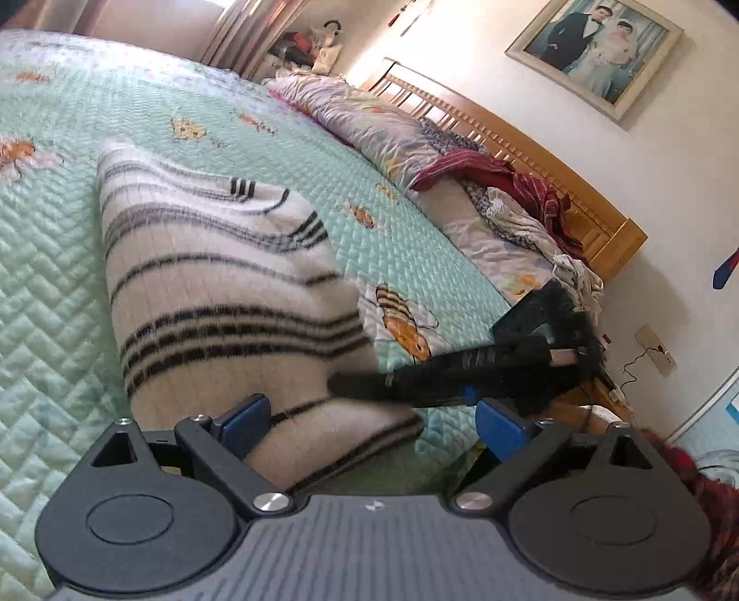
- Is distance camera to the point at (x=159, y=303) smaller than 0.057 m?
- No
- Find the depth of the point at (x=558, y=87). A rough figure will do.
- About 1.3 m
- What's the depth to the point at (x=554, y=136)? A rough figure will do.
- About 1.4 m
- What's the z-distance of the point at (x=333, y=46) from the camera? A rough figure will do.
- About 2.0 m
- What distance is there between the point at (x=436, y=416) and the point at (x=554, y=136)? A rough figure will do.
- About 1.7 m
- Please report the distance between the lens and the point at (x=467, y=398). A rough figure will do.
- About 0.2 m
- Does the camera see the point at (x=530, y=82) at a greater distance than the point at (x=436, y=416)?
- Yes
